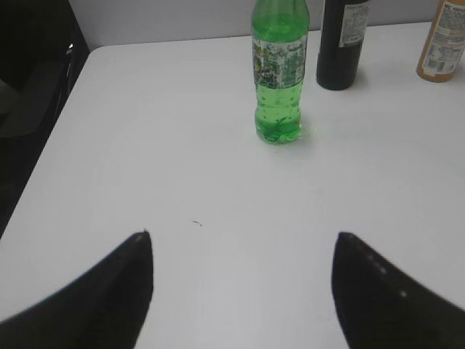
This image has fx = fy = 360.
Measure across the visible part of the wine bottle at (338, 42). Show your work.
True size ≈ 5.6 cm
Opposite edges: (321, 40), (361, 46)
Size in pixels = √((361 − 321)² + (46 − 40)²) = 40 px
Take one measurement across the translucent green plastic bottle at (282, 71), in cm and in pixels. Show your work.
True size ≈ 5.6 cm
Opposite edges: (254, 71), (304, 71)
Size in pixels = 304 − 254 = 50 px
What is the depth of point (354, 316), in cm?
10.1
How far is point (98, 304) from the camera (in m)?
0.078
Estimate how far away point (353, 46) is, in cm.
49.4
